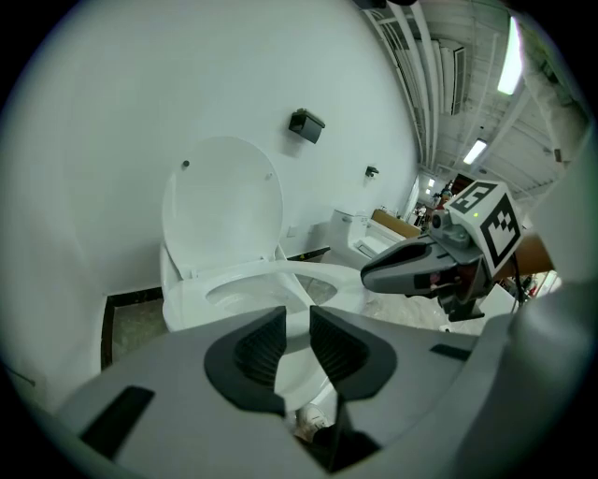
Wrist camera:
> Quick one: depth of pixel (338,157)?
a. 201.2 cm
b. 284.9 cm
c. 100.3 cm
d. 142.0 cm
c. 100.3 cm
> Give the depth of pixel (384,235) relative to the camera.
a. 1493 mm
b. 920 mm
a. 1493 mm
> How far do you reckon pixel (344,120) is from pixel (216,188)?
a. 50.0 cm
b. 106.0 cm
b. 106.0 cm
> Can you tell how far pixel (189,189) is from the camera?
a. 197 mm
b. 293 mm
b. 293 mm
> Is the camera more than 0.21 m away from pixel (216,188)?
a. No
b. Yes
b. Yes
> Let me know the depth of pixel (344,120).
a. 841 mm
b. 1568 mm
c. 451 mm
a. 841 mm
